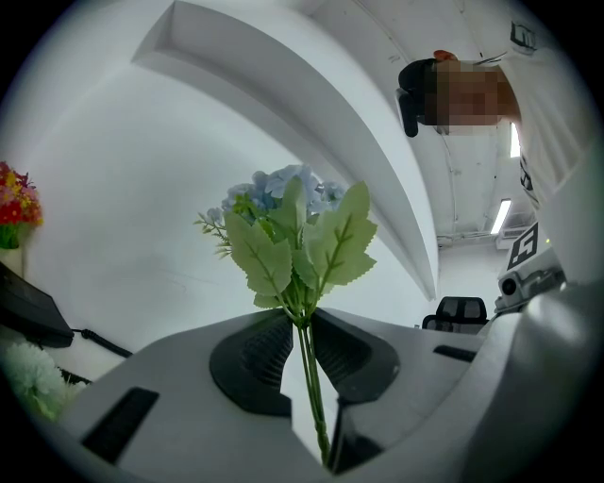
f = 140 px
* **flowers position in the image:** (294, 240)
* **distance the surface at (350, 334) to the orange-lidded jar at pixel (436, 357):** not in frame
